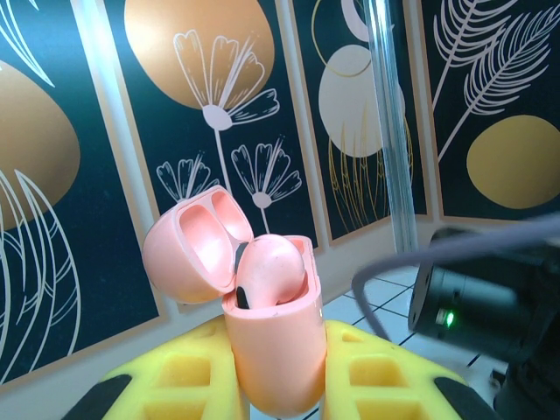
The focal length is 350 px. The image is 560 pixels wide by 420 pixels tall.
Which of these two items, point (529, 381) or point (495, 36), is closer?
point (529, 381)

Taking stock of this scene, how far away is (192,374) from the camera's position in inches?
2.78

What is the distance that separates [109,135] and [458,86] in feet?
2.183

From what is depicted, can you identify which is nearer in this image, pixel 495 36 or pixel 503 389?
pixel 503 389

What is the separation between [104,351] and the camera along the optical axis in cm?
51.9

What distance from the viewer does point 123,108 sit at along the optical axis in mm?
514

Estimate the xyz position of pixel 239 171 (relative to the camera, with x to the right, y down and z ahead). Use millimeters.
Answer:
(-71, -73, 631)

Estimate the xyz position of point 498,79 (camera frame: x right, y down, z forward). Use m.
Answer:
(0.413, -0.249, 0.643)

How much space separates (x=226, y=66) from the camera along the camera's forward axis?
604 mm

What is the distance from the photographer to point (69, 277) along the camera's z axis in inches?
19.19

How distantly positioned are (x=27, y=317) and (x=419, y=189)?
807 mm

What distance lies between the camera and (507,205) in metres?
0.691

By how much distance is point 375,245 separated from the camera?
860 millimetres

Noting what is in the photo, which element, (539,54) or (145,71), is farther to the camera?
(539,54)

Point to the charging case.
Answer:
[276, 350]

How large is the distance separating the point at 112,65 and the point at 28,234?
26.6 cm

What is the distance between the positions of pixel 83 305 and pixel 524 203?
0.793 m

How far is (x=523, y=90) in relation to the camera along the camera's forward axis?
61.7 cm
